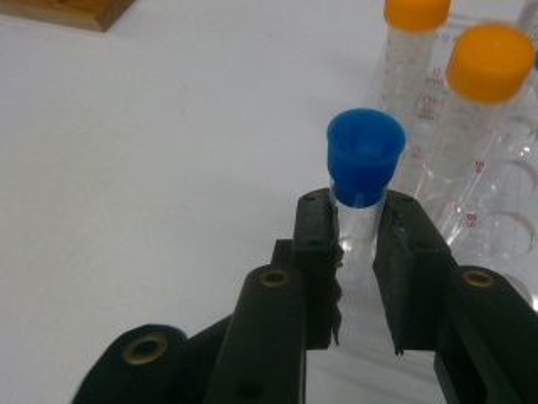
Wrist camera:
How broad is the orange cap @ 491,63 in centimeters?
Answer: 2.0cm
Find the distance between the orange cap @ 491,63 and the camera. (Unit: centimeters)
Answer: 9.3cm
